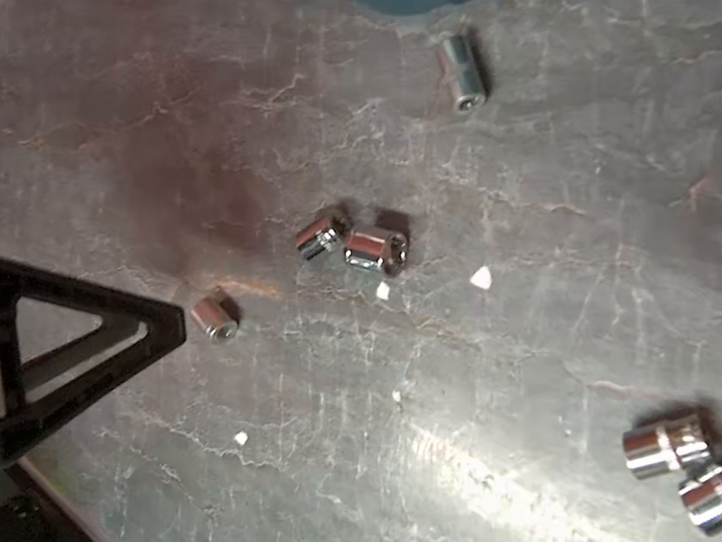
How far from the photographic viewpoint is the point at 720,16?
0.184 m

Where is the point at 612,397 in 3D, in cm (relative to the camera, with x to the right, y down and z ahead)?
(9.2, 4.3, 20.2)

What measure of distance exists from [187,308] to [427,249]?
6.22 inches

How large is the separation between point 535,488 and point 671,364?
69 millimetres

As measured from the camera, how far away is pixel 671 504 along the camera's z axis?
189mm

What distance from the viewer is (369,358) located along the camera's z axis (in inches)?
10.51

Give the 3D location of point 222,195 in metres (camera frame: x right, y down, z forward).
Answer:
(-0.071, -0.036, 0.326)

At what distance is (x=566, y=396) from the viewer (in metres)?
0.212

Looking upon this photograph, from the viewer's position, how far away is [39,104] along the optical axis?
1.426 feet

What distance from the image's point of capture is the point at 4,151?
1.519 feet

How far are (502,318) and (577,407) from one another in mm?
43

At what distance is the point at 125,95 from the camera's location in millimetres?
376

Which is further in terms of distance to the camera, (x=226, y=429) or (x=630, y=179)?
(x=226, y=429)

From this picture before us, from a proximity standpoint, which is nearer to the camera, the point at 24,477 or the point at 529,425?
the point at 529,425

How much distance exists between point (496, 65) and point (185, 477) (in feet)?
0.865

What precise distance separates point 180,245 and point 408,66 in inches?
6.48

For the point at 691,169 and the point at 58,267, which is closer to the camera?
the point at 691,169

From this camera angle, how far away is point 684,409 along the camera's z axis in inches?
7.38

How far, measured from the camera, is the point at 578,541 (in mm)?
208

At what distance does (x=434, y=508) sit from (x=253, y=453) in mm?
109

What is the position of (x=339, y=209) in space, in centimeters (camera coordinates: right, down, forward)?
(-0.8, -2.6, 27.7)

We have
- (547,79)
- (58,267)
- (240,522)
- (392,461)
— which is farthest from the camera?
(58,267)

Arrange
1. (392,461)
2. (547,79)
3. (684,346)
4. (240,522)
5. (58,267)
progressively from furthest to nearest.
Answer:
(58,267) > (240,522) > (392,461) > (547,79) > (684,346)
